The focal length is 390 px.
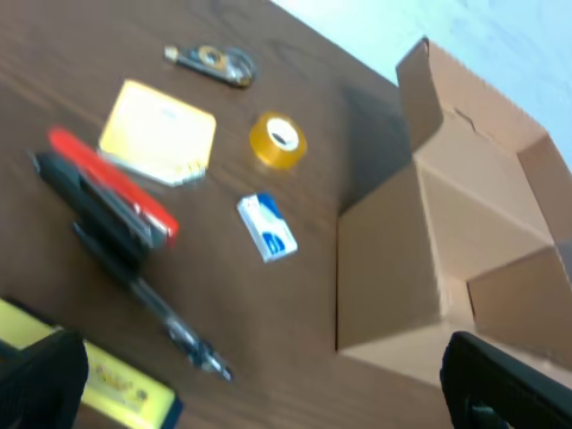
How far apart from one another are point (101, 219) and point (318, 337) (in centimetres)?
18.3

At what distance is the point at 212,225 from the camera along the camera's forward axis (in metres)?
0.300

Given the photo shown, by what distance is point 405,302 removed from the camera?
0.265 meters

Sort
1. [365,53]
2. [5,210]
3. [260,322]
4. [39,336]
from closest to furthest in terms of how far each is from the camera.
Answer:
[39,336], [5,210], [260,322], [365,53]

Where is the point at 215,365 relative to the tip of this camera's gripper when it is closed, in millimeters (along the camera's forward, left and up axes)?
(148, 38, -62)

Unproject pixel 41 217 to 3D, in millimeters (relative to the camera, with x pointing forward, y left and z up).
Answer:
(231, 153, -2)

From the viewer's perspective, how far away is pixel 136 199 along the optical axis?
0.827 ft

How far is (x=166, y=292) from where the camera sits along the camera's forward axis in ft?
0.832

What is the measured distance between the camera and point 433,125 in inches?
12.37

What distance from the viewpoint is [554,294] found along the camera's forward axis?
36.8 centimetres

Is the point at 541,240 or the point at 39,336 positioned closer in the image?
the point at 39,336

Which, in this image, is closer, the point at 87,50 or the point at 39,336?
the point at 39,336

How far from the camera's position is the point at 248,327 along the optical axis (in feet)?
0.905

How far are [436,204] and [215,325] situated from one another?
22.3 centimetres

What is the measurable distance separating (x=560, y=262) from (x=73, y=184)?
0.421m

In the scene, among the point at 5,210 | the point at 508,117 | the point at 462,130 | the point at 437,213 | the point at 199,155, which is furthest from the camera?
the point at 508,117

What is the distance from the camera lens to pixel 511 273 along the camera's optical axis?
16.29 inches

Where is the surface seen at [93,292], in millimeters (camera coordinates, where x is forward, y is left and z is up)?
(228, 117, -48)

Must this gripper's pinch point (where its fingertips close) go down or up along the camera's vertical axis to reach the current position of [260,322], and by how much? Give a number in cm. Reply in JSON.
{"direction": "down", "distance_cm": 4.5}

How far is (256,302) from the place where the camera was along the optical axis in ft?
0.952

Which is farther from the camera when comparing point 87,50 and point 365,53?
point 365,53

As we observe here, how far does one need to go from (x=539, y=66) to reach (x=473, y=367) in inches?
26.07

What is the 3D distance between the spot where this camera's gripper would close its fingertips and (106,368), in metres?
0.147

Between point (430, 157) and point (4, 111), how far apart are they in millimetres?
324

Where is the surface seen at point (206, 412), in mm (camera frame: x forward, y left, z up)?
(232, 49, -121)

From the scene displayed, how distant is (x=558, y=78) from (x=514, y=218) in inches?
14.79

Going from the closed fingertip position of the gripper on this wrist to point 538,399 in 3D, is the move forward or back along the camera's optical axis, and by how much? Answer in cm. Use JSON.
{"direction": "back", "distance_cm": 2.8}
